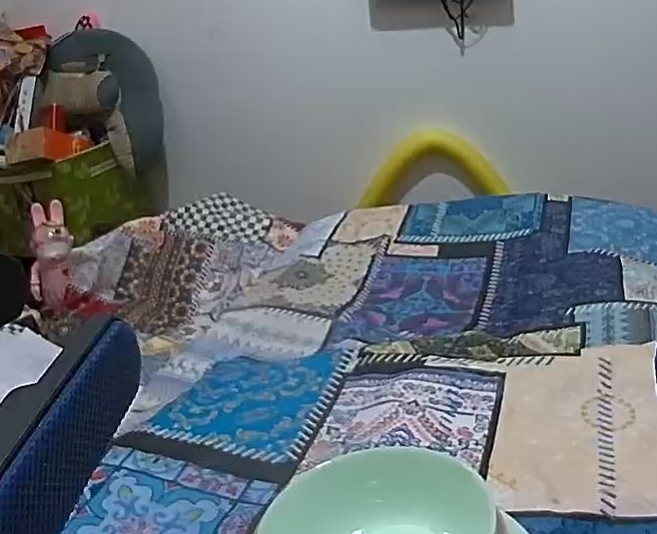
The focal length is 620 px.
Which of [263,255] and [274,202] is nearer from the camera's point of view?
[263,255]

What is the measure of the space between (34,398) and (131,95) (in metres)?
1.948

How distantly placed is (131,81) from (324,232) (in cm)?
107.2

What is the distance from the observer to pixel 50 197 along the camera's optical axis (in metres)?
1.707

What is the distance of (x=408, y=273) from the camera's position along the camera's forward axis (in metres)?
1.016

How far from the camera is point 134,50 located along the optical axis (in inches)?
73.54

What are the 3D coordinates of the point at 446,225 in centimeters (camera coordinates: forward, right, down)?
(108.3, 20.8, -7.1)

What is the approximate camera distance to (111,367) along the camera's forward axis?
0.112 meters

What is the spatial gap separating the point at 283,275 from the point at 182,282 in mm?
290

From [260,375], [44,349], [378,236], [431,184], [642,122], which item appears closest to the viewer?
[260,375]

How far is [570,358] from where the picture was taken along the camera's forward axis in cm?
60.3

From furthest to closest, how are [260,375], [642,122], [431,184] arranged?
1. [431,184]
2. [642,122]
3. [260,375]

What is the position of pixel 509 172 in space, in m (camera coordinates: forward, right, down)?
(1.758, 0.532, -0.271)

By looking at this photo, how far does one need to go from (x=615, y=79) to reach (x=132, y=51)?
1.503 m

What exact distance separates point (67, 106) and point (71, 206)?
1.168 feet

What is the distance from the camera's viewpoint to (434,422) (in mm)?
566

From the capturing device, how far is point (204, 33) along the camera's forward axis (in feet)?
6.095

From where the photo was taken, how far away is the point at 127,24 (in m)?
1.926

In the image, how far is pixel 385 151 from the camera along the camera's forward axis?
184.5 cm

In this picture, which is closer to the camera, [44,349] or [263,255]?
[44,349]

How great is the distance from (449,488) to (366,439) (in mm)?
184

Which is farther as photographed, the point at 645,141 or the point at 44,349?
the point at 645,141

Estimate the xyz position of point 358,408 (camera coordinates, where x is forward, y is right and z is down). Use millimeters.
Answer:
(617, 28, 144)
